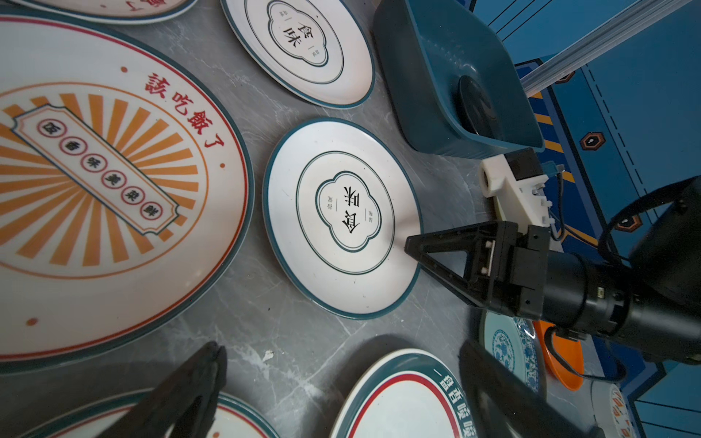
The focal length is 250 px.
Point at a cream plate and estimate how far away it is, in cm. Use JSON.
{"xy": [127, 175], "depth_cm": 15.2}
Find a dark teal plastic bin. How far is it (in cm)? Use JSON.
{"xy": [436, 44], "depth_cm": 45.8}
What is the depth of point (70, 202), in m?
0.135
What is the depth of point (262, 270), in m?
0.187
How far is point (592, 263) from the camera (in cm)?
19.3
